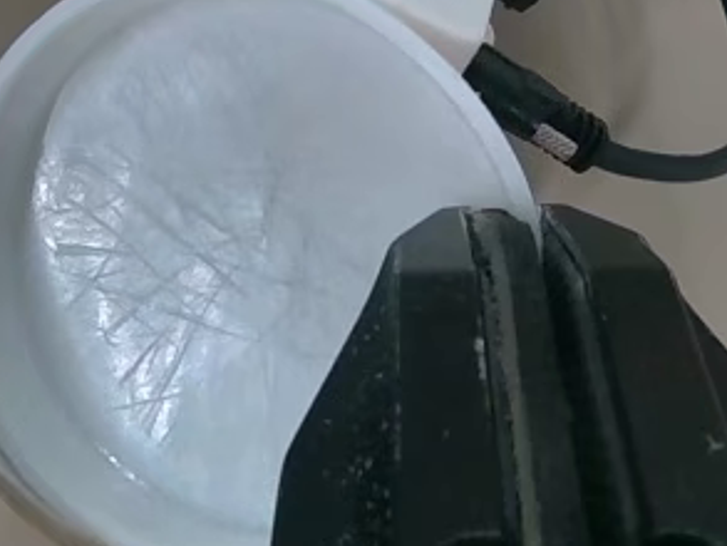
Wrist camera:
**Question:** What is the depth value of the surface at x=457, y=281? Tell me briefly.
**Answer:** It's about 7.6 centimetres away.

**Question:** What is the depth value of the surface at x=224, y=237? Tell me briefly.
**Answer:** It's about 11.4 centimetres away.

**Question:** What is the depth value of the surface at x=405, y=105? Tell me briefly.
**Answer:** It's about 10.6 centimetres away.

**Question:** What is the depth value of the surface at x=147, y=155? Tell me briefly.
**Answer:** It's about 11.3 centimetres away.

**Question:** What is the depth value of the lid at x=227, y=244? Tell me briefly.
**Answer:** It's about 11.4 centimetres away.

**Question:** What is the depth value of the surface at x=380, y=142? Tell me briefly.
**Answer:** It's about 10.8 centimetres away.

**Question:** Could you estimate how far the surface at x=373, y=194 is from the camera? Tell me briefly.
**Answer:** I'd estimate 11.0 centimetres.

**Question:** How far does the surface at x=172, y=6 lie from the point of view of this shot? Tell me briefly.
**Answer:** The depth is 10.9 centimetres.

